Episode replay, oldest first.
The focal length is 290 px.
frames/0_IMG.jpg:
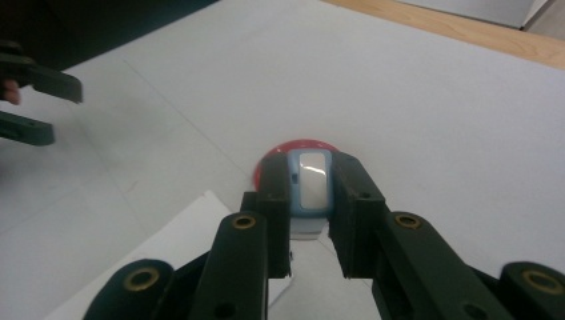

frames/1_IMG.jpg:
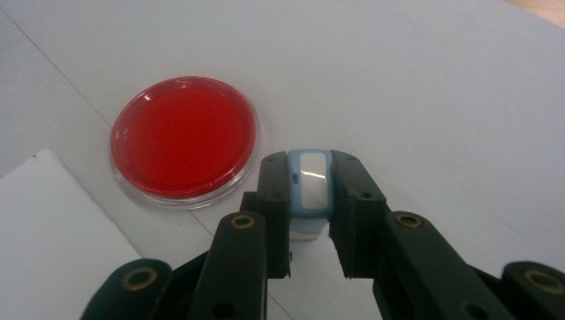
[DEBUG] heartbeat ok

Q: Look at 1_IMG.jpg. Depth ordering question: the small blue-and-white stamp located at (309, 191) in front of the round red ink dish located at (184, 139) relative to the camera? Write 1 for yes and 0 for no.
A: 1
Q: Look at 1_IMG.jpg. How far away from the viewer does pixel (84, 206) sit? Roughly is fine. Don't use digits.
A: fifteen centimetres
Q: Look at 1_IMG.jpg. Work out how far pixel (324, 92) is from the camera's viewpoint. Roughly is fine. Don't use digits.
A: nineteen centimetres
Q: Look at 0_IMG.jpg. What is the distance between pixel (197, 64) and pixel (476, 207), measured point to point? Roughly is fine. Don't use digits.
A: thirty-five centimetres
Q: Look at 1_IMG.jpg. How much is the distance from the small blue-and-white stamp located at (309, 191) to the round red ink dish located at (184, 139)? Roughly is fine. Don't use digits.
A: nine centimetres
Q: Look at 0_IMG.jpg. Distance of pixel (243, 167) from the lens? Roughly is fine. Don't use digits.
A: twenty-six centimetres
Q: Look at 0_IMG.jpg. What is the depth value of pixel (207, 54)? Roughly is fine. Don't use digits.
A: forty centimetres
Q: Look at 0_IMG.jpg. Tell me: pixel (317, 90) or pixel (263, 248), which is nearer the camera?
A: pixel (263, 248)
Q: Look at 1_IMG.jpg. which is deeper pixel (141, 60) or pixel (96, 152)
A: pixel (141, 60)
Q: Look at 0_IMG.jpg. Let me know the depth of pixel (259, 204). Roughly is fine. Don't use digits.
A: eight centimetres
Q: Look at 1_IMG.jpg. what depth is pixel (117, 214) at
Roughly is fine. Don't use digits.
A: fifteen centimetres
